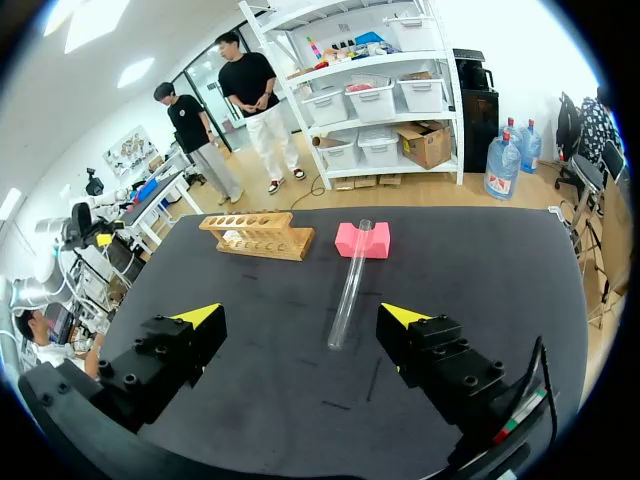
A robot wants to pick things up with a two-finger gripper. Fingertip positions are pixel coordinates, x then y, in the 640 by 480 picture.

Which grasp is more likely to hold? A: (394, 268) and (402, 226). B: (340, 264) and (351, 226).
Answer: B

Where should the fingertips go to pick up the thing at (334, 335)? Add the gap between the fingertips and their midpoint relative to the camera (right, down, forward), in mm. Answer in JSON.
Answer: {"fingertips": [[349, 262], [392, 258]], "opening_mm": 68, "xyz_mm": [95, 41, 310]}

